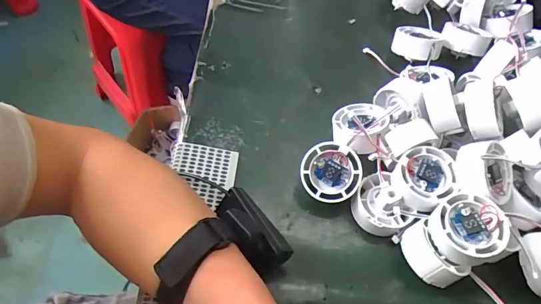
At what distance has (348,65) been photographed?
0.48 m

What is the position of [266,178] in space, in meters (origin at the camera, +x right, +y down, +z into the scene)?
(-0.004, 0.025, 0.385)

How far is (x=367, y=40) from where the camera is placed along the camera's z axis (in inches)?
18.78

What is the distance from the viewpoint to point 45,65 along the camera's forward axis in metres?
1.51

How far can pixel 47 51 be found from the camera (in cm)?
149.4

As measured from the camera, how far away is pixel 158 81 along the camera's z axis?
1.03 metres

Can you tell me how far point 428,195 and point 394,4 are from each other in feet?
0.96

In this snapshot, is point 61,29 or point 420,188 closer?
point 420,188

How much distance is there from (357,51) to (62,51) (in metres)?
1.36

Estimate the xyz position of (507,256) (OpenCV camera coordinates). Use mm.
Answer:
(201, 88, 338)

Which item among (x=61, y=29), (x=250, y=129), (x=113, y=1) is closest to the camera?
(x=250, y=129)

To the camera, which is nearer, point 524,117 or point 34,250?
point 524,117

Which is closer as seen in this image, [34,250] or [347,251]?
[347,251]

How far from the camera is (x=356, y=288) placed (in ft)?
1.09

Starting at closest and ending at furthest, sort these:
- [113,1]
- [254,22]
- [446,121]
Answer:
[446,121] → [254,22] → [113,1]

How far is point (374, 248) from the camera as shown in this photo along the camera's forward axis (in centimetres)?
35.7

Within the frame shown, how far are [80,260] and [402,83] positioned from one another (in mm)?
1013

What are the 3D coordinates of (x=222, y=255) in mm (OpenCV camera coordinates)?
(-32, 70, 269)

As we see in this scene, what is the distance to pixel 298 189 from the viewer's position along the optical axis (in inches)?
15.11

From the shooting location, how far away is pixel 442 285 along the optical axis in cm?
32.4

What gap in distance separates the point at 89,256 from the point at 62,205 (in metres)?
0.88

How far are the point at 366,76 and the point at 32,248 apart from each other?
3.334 feet

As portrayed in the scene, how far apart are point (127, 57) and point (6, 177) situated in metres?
0.80
